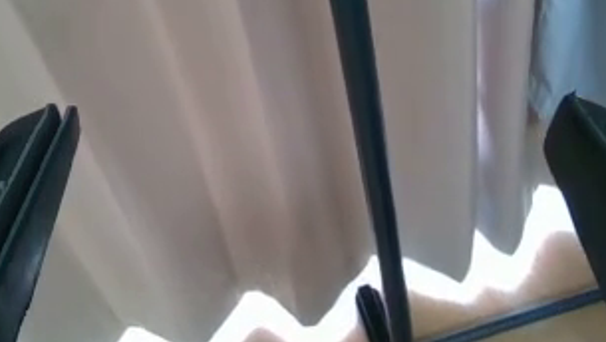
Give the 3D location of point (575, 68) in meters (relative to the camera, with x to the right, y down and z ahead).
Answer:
(0.278, -0.107, 0.679)

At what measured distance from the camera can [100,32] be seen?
530mm

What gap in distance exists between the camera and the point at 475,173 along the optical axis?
0.75 m

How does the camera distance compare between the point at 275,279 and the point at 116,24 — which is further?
the point at 275,279

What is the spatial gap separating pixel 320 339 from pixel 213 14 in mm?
525

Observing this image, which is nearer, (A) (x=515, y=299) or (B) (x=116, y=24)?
(B) (x=116, y=24)

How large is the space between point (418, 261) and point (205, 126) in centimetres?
39.0

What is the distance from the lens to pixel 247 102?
2.034 feet

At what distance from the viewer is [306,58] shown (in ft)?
2.02

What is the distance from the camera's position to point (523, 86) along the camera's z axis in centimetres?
67.2

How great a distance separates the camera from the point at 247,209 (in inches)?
28.48

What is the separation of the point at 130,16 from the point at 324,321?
1.802 ft

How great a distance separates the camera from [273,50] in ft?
1.95

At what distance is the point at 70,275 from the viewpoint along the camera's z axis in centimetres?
72.3

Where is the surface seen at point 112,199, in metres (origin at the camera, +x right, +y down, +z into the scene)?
(-0.198, 0.029, 0.660)

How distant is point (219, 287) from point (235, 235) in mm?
102

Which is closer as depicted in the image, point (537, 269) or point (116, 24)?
point (116, 24)

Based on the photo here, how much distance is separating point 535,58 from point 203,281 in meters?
0.46

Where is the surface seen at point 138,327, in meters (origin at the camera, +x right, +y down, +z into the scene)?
(-0.214, 0.200, 0.827)

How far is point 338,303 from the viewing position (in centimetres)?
92.8

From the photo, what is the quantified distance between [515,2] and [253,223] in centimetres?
36.0
